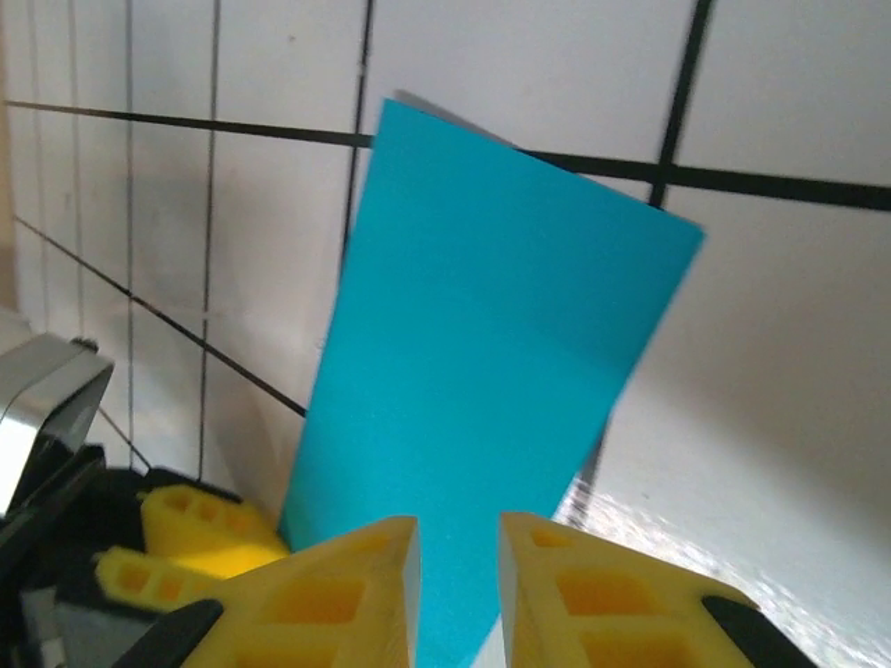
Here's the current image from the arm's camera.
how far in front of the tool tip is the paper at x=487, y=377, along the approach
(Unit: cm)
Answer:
The paper at x=487, y=377: 5.9 centimetres.
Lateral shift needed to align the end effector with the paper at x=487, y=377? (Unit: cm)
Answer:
Best guess: 0.9 centimetres to the right.
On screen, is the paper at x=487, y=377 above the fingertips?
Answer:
Yes.
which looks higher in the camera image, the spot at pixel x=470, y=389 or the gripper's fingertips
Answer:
The spot at pixel x=470, y=389 is higher in the camera image.
